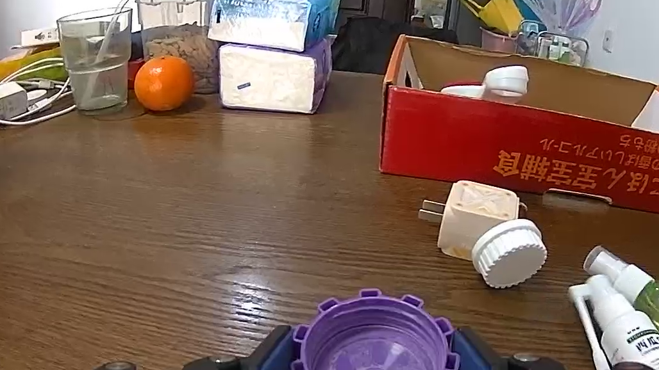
Input: If the image is turned a quarter turn counterclockwise, does the orange at x=163, y=86 end up higher or lower than the cap at x=508, y=253?
Output: Lower.
Input: Which direction, right or left in the image, do you nudge the cap at x=508, y=253 to move it nearer the orange at x=163, y=86?
Output: Left.
Input: For someone facing the lens head-on, which arm, right or left, could reach the box at x=619, y=140 without crossing their body?
Output: Left.
Input: Pushed sideways the short way to the frame's border, which border does the box at x=619, y=140 hit, right or left?
Output: Right.
